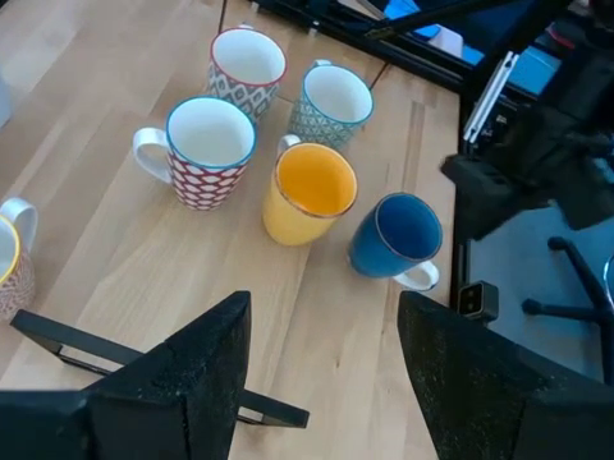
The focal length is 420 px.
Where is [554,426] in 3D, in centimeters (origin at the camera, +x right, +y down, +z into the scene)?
(3.1, 2.4, 5.2)

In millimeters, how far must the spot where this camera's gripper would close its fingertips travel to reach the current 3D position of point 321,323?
413

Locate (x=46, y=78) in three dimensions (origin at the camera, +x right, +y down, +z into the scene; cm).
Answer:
(-34.4, -20.1, 52.7)

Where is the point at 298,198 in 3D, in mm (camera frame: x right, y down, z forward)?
(-10, -35, 461)

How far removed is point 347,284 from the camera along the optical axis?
0.547 meters

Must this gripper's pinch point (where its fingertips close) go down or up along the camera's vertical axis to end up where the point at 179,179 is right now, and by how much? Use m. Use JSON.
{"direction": "up", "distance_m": 0.071}

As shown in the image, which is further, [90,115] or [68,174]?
[90,115]

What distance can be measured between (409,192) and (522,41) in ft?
1.034

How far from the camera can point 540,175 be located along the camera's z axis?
1.249 feet

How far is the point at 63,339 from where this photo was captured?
250mm

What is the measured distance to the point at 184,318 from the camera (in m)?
0.418

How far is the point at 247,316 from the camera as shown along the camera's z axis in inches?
3.75

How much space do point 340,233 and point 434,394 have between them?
0.494 m

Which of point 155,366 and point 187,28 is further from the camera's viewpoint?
point 187,28

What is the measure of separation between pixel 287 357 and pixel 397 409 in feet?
0.489

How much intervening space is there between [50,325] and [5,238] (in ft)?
0.520

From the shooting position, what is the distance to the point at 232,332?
0.082 meters

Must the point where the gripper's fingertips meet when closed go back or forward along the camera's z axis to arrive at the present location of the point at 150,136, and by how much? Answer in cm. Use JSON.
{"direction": "forward", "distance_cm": 27.4}

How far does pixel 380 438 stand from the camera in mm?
477

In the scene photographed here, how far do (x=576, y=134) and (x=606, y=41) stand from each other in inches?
2.79

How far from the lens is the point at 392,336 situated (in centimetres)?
53.9

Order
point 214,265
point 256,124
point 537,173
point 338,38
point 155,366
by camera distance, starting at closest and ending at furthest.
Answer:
point 155,366 < point 537,173 < point 214,265 < point 256,124 < point 338,38

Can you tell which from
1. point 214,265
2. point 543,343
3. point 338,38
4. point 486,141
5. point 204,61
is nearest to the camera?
point 214,265

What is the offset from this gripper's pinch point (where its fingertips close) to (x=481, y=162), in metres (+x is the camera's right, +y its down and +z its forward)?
(0.156, -0.082, 0.281)

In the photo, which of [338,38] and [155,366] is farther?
[338,38]

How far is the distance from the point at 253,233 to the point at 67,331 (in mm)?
259

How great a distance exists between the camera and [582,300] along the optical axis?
75.96 inches
